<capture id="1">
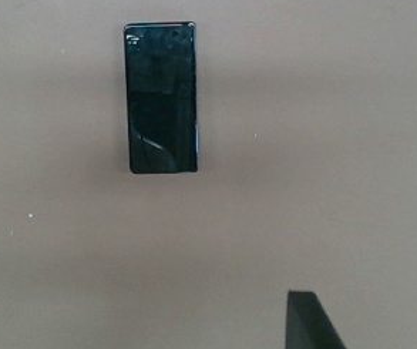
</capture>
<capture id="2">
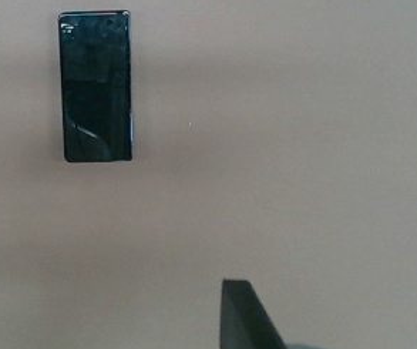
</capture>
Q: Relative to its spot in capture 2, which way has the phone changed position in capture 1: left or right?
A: Right
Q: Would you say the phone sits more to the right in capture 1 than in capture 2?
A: Yes
